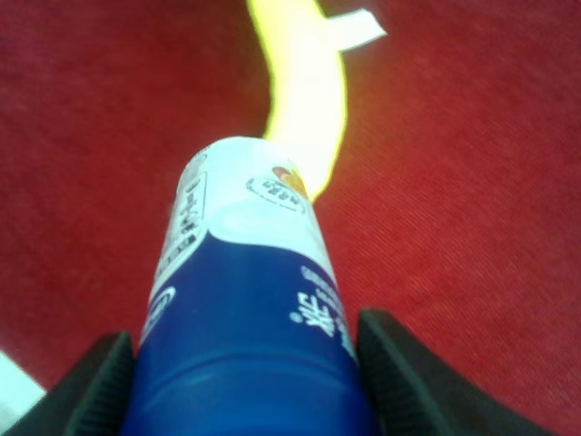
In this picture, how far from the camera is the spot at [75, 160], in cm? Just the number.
42.5
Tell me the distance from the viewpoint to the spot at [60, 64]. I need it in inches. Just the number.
16.7
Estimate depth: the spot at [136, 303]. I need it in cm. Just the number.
42.2
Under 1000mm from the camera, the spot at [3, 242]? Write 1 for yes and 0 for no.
1
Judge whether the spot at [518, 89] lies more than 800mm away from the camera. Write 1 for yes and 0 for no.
0
